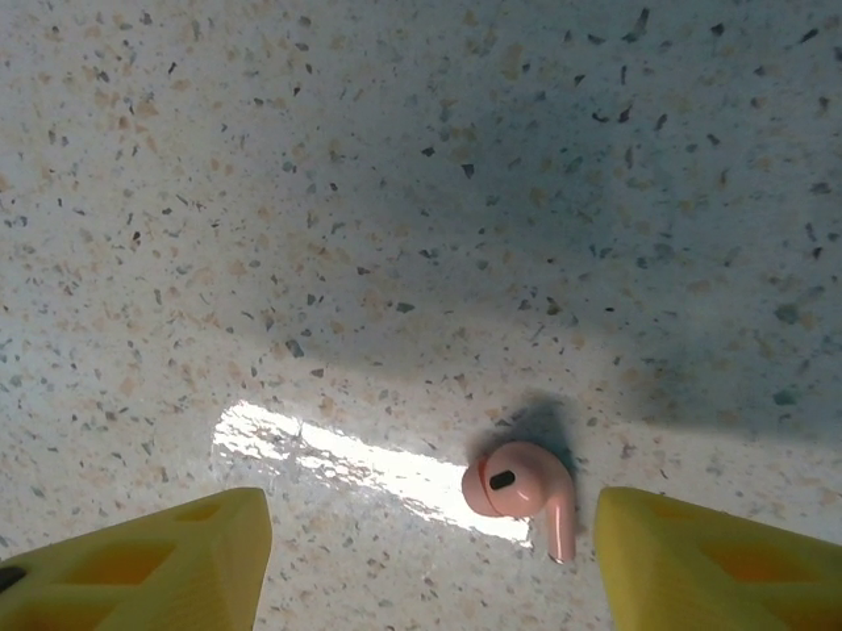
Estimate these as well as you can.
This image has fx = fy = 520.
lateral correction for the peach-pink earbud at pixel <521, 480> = right
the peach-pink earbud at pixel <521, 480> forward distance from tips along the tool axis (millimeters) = 9
